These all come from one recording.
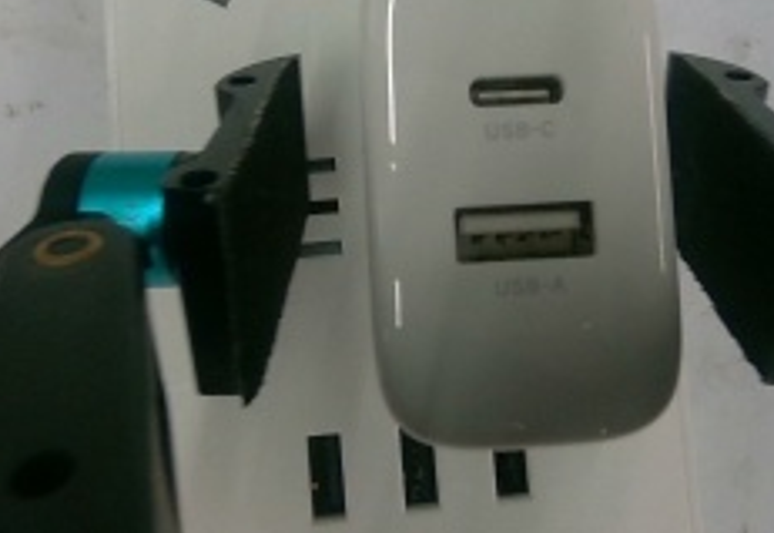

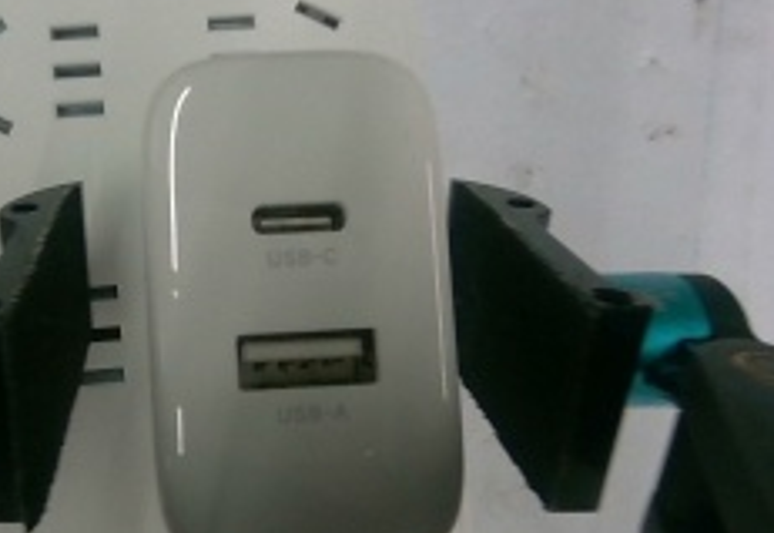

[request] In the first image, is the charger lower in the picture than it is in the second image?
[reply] no
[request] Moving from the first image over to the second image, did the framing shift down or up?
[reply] up
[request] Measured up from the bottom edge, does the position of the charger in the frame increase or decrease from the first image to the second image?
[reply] decrease
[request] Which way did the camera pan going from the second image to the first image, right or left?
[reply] left
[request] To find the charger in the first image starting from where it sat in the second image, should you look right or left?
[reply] right
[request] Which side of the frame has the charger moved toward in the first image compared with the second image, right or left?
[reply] right
